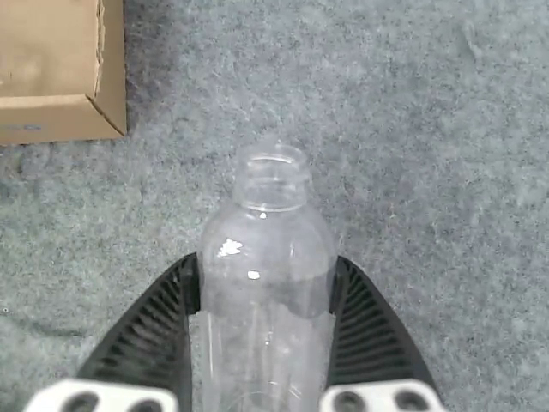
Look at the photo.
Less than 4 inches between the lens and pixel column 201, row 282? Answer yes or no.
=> No.
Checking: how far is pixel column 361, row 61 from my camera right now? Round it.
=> 24 centimeters.
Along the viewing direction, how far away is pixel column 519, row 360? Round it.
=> 22 centimeters.
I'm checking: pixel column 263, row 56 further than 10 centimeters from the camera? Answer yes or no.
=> Yes.
